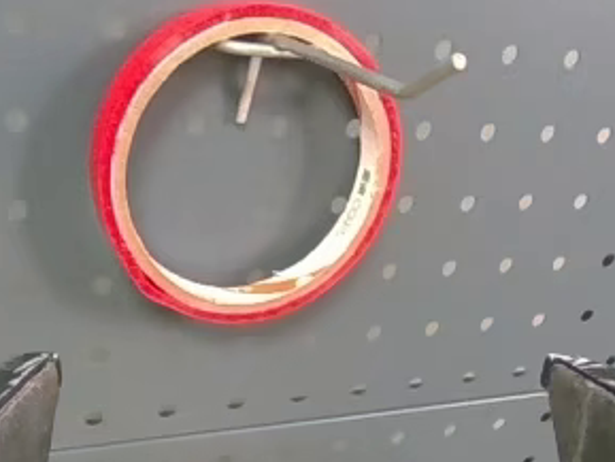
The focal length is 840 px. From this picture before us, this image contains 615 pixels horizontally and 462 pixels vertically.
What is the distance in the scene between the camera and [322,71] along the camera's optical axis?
247 mm

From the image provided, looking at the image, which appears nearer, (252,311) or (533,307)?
(252,311)

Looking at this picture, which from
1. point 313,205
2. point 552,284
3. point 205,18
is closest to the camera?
point 205,18

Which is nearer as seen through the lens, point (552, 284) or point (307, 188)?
point (307, 188)

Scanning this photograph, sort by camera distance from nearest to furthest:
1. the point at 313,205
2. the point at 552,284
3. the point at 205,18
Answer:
the point at 205,18 < the point at 313,205 < the point at 552,284

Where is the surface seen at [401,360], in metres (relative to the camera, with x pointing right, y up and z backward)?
(0.034, -0.047, -0.306)

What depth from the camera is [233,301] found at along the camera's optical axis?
0.808 ft

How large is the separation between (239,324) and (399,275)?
0.058 meters

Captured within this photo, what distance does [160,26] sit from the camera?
22.3 cm

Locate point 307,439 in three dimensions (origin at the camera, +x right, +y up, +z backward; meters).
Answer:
(0.000, -0.076, -0.302)

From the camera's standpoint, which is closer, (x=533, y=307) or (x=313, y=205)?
(x=313, y=205)

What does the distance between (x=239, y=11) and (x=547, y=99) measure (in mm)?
117

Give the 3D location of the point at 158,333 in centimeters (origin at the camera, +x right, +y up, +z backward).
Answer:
(-4.6, -3.2, -25.8)

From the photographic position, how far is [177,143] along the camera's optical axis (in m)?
0.237

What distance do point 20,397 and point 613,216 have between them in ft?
0.864

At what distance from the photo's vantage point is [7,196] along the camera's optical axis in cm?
22.2

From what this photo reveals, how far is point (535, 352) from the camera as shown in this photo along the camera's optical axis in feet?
1.099

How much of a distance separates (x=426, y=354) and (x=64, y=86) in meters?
0.163

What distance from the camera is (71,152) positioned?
225 millimetres

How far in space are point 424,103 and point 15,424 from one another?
190 mm

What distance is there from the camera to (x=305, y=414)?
297 millimetres

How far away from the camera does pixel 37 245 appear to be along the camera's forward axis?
0.756ft
